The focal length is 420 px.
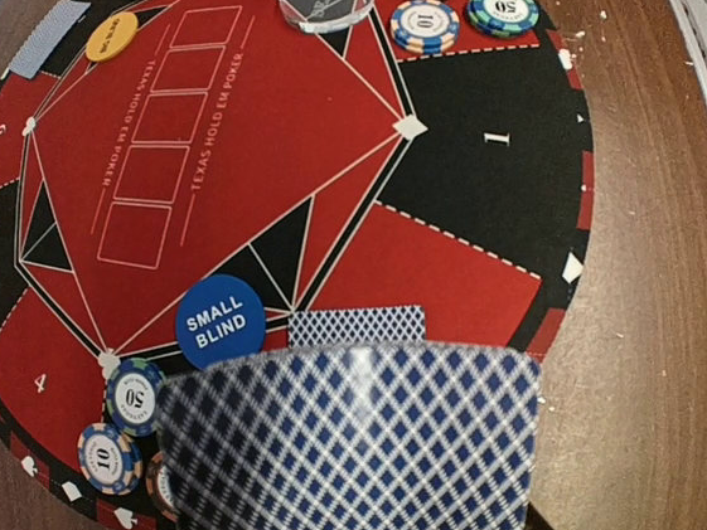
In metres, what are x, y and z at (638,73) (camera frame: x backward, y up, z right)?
(-0.204, 0.120, 0.175)

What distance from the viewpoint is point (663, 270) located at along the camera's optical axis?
0.587ft

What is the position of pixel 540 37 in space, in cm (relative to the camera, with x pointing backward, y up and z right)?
(-21.4, 13.8, 11.1)

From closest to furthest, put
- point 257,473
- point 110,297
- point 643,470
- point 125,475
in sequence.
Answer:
point 257,473, point 643,470, point 125,475, point 110,297

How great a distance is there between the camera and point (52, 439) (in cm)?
19.9

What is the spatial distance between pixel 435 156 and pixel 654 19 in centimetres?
20.8

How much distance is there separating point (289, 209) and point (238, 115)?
6.9cm

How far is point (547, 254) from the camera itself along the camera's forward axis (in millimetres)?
187

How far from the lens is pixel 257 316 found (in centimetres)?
19.5

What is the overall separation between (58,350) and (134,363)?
0.066 meters

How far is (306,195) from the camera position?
0.684 ft

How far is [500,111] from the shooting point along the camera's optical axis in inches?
8.11

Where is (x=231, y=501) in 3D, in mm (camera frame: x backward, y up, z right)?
(-60, -39, -20)

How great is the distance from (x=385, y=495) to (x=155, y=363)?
0.174 m

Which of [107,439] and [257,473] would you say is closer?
[257,473]

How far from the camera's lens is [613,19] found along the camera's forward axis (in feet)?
0.703

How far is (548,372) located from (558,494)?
61 mm

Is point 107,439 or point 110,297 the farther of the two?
point 110,297

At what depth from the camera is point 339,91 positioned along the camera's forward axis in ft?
0.722

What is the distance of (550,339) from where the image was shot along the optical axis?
17.9cm

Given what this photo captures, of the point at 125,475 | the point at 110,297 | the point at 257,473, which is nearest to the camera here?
the point at 257,473

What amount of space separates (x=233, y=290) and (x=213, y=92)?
0.403 feet

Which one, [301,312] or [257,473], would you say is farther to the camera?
[301,312]
